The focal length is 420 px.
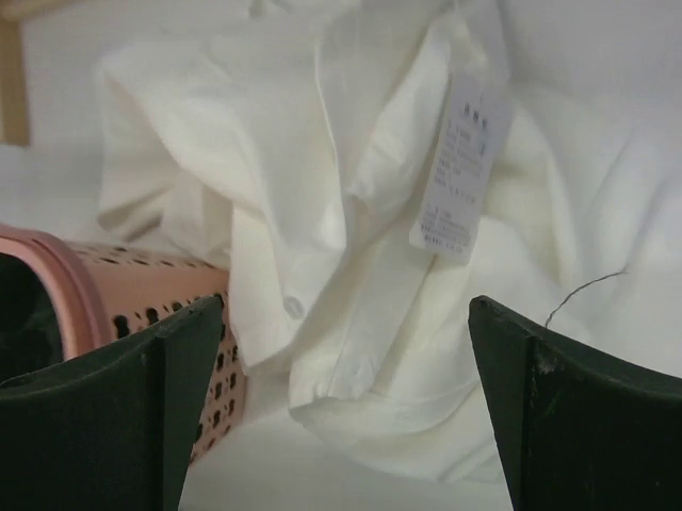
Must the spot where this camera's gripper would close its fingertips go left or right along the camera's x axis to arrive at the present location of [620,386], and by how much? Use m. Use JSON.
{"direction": "right", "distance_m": 0.047}

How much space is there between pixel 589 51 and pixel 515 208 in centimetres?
10.6

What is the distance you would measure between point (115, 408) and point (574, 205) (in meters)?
0.273

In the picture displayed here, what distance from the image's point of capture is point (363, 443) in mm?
282

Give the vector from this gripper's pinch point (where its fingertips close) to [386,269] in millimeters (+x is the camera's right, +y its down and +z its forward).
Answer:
(22, -11, 84)

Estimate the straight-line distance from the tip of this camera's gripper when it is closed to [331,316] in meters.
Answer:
0.081

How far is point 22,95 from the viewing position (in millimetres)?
439

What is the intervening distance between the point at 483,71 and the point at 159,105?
0.197m

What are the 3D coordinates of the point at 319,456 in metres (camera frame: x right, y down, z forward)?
(-0.024, 0.158, 0.337)

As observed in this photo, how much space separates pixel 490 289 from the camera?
222 millimetres

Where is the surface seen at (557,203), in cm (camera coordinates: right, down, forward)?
(13.4, -3.7, 26.6)

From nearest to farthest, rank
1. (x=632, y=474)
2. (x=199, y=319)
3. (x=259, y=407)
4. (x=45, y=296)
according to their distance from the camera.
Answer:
(x=632, y=474) < (x=199, y=319) < (x=45, y=296) < (x=259, y=407)

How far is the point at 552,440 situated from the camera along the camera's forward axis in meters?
0.090

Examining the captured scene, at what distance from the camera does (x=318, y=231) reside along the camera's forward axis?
20.0 centimetres

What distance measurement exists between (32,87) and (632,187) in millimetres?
561

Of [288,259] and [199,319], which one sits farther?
[288,259]

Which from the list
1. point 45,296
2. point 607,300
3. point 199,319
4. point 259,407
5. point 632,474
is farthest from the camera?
point 259,407

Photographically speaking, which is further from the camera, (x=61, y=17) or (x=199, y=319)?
(x=61, y=17)

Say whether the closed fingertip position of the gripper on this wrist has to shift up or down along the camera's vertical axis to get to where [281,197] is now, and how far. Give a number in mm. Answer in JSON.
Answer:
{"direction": "up", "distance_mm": 47}

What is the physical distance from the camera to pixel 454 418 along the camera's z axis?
255 millimetres

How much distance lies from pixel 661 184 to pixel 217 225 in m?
0.292

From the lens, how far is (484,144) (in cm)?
23.6

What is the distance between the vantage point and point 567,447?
0.275 feet

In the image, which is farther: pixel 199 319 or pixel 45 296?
pixel 45 296

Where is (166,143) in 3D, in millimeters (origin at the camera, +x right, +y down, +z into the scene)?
(-116, -76, 266)

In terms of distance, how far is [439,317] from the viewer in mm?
235

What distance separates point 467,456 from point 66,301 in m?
0.233
